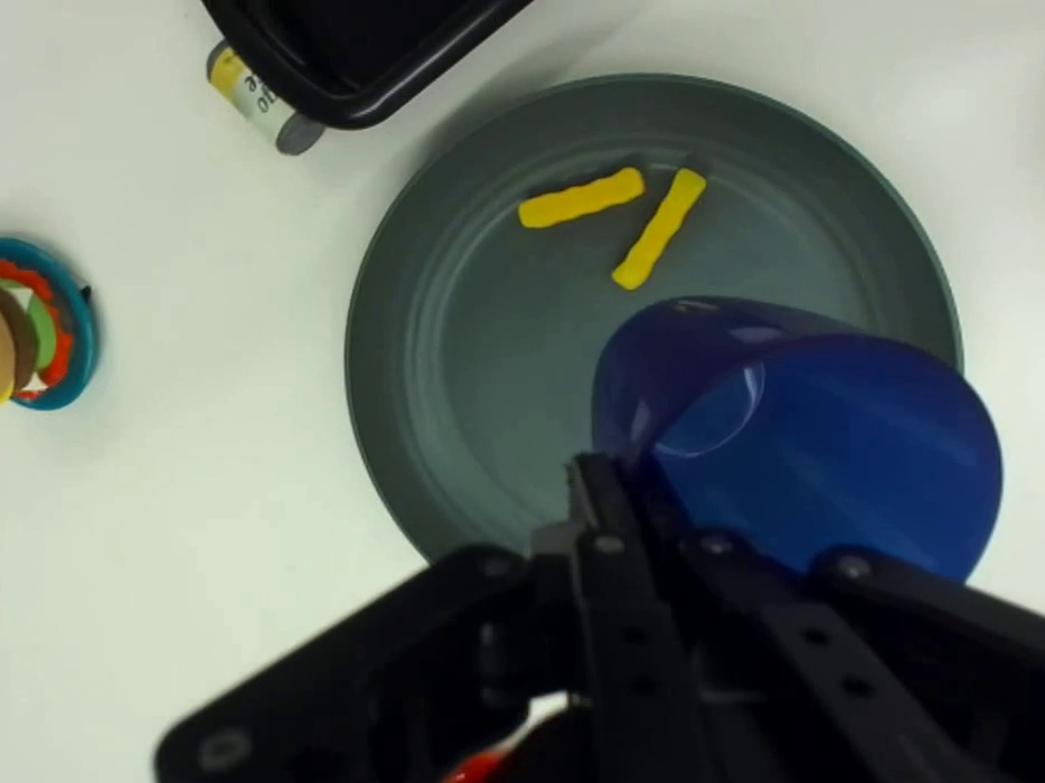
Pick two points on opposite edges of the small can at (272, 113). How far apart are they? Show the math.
Physical size ≈ 5.7 cm
Edges: (208, 58), (310, 146)
Apparent size = √((310 - 208)² + (146 - 58)²) = 135 px
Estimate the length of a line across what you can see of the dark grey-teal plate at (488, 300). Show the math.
Physical size ≈ 23.2 cm
Edges: (349, 400), (878, 174)
Apparent size = √((878 - 349)² + (400 - 174)²) = 575 px
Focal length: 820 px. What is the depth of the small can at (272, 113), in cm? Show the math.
Distance = focal length · physical size / apparent size = 820 · 5.7 / 135 = 34.6 cm
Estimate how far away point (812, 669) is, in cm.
9.2
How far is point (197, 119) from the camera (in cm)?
40.1
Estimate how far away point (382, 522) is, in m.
0.44
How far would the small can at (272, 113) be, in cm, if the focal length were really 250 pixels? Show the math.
Distance = focal length · physical size / apparent size = 250 · 5.7 / 135 = 10.6 cm
